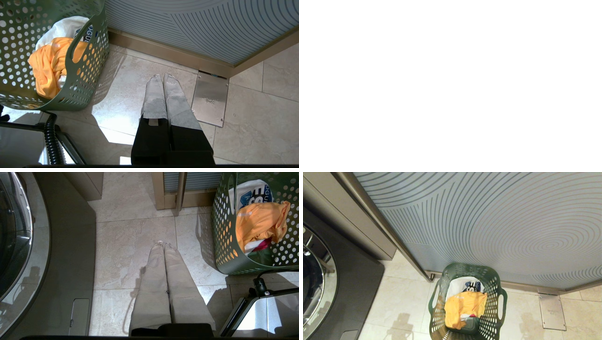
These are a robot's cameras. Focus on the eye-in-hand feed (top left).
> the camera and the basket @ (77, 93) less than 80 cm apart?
yes
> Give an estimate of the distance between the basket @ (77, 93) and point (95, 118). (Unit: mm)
196 mm
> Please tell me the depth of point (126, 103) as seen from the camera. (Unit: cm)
66.2 cm
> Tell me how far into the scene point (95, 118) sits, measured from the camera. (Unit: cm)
63.0 cm
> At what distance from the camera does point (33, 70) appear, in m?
0.550 m
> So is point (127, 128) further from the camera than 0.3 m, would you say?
yes
